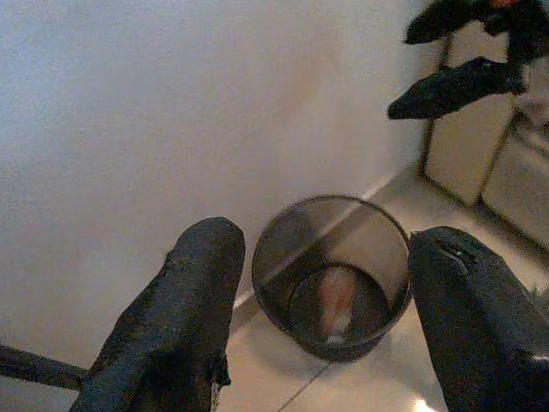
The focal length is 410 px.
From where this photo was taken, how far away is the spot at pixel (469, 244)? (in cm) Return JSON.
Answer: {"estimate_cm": 8.1}
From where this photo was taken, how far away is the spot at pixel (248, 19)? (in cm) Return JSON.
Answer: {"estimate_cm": 42.1}
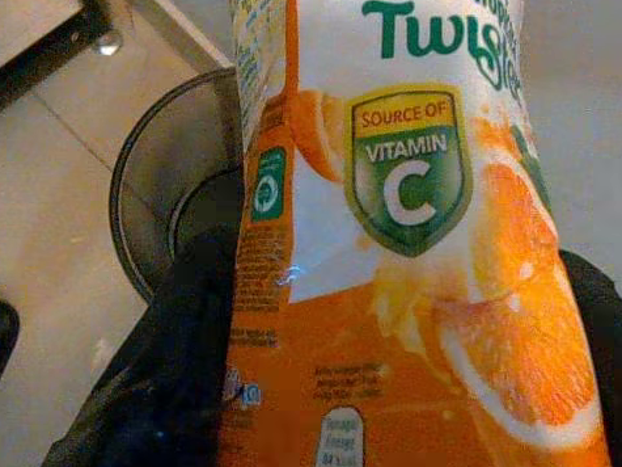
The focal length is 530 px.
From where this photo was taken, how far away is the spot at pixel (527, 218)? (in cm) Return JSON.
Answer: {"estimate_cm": 6.5}
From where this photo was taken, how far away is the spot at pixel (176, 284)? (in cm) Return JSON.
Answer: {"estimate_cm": 7.3}
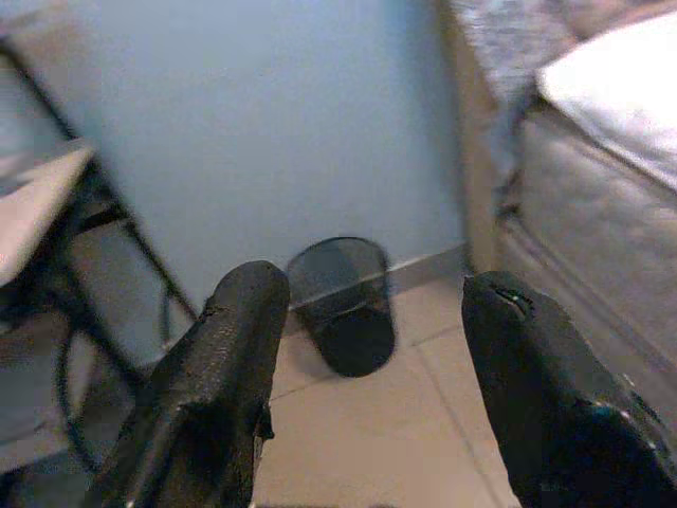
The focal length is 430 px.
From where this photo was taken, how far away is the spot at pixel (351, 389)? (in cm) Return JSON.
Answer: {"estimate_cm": 97.1}
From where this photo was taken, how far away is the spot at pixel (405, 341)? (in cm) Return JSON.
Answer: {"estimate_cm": 101.0}
